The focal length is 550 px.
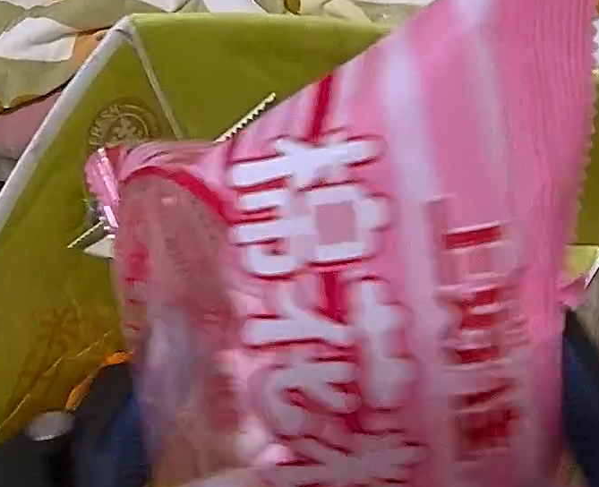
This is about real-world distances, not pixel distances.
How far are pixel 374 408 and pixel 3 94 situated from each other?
78.5 centimetres

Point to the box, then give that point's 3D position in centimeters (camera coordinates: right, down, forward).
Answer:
(4, 260), at (-13.9, 1.2, 23.3)

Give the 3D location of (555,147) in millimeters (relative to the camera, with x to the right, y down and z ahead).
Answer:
(41, -15, 81)

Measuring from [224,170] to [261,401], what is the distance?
41 millimetres

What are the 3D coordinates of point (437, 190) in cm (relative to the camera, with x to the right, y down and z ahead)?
(2.1, -0.8, 8.1)

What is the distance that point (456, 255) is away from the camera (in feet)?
0.271

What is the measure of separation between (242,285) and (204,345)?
0.013 m

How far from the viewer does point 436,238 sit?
82 millimetres

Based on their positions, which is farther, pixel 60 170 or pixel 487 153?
pixel 60 170

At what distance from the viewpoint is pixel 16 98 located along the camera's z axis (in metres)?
0.697

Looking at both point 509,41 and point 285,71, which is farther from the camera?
point 285,71

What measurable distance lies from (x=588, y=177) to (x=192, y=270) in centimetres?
16.2

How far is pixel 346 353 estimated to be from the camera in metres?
0.090

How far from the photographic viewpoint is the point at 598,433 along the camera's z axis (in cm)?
8.0

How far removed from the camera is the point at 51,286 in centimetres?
25.9

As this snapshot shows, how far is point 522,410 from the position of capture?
3.49 inches

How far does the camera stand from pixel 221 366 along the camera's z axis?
95 millimetres

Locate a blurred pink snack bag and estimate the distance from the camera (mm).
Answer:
(363, 278), 87 mm

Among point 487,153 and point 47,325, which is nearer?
point 487,153
